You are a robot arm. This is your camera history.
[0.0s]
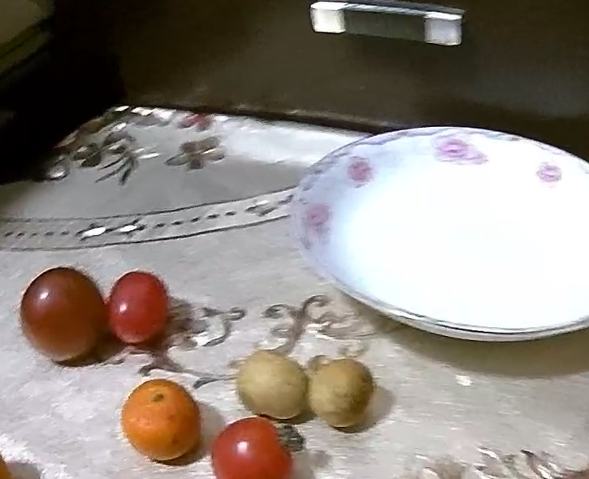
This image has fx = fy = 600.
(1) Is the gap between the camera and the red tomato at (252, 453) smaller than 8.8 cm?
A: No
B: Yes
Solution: A
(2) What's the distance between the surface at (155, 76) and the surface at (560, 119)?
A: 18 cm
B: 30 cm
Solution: B
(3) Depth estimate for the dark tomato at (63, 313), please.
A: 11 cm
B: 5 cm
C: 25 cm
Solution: C
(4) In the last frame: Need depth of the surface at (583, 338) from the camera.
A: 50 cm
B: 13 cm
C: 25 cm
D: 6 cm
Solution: C
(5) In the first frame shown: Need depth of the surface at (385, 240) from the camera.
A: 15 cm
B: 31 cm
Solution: B
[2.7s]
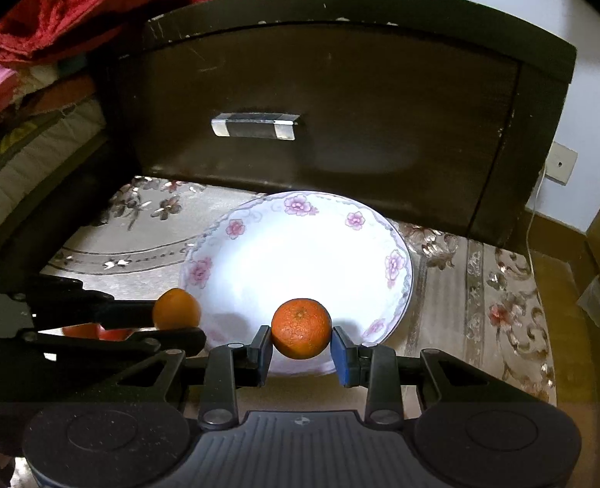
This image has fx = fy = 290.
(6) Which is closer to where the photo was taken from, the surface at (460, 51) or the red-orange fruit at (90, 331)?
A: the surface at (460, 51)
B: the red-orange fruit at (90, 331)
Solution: A
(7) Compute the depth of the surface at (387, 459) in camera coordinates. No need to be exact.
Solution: 4 cm
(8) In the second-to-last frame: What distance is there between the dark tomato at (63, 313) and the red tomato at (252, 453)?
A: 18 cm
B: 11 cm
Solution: B
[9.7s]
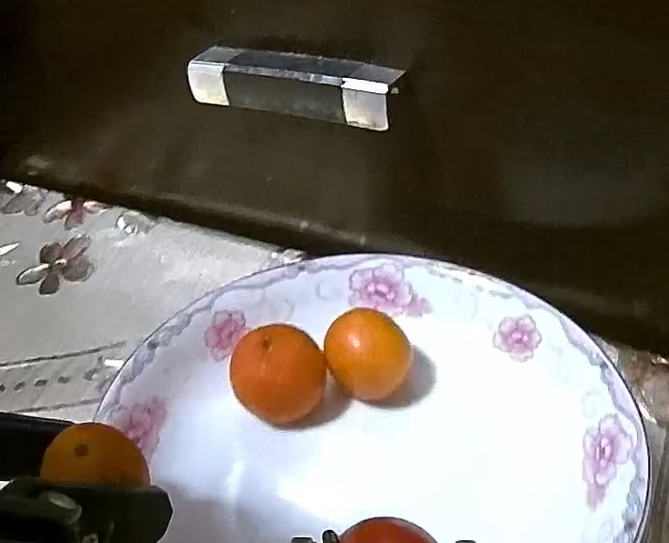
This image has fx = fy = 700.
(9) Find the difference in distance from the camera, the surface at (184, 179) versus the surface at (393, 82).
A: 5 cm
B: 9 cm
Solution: B
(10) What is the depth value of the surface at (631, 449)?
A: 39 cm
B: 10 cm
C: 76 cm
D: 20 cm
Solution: D
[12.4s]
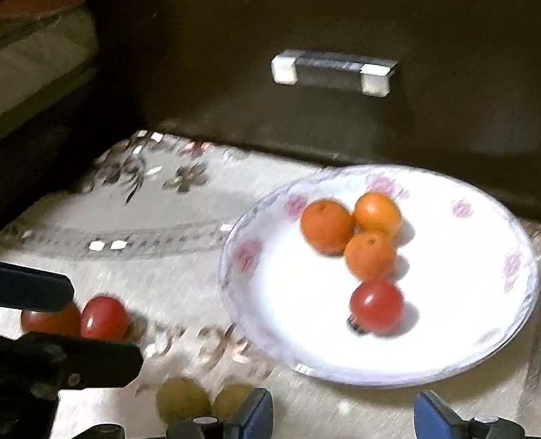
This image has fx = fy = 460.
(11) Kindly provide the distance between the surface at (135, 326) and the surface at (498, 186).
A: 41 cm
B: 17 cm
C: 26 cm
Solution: C
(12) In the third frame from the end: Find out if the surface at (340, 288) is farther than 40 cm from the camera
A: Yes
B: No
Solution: B
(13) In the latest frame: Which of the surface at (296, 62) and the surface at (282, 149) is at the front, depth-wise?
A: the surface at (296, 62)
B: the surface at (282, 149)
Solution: A
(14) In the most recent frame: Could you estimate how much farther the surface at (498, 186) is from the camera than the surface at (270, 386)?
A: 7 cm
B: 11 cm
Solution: A
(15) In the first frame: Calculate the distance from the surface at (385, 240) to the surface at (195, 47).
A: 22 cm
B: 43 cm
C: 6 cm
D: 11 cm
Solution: A
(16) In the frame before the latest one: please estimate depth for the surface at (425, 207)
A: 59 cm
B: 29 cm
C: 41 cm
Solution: B
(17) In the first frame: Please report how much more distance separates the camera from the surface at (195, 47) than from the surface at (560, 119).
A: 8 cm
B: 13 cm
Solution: A
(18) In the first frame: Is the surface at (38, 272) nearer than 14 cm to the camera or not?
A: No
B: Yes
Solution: A
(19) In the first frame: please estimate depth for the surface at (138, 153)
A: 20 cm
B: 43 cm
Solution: B
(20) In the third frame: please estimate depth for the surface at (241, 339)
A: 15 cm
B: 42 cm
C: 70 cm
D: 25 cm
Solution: D
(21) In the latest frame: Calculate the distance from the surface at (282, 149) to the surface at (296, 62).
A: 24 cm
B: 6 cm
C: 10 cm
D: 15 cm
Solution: C
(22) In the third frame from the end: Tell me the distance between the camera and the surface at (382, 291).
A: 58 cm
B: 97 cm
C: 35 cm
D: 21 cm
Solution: D
